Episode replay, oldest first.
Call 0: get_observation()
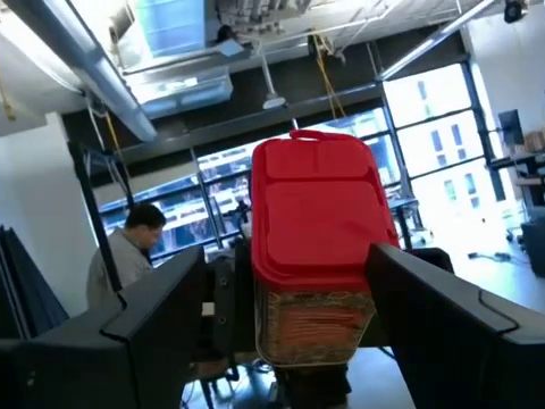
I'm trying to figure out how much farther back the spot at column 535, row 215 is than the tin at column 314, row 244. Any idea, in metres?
3.10
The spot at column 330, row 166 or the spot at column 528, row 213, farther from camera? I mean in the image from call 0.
spot at column 528, row 213
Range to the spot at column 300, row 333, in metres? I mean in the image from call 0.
0.12
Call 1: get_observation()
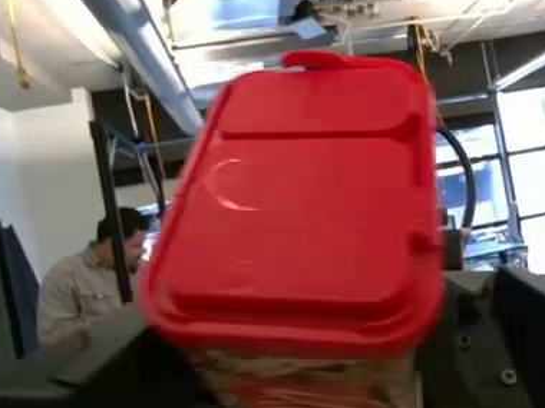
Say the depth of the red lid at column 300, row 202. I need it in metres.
0.08
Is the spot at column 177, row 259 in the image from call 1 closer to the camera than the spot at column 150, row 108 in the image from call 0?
Yes.
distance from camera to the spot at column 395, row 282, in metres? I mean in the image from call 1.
0.07
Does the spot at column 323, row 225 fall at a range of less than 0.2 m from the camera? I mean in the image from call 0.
Yes.
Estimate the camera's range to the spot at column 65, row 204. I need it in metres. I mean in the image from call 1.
3.91
